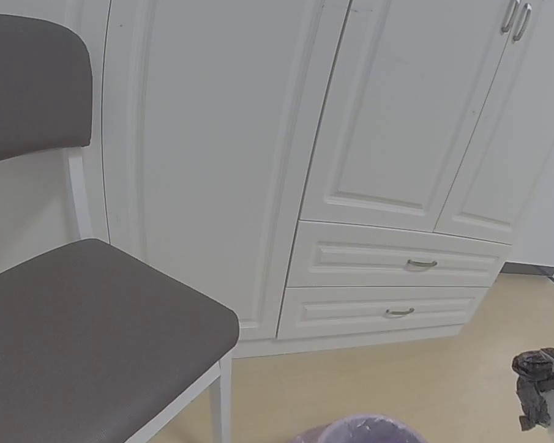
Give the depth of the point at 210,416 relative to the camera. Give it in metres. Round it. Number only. 0.69
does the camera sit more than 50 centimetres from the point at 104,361 no
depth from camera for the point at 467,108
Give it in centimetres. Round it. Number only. 69
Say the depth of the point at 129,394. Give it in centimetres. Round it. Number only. 27
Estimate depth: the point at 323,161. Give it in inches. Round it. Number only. 27
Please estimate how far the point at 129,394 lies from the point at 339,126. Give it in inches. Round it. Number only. 23
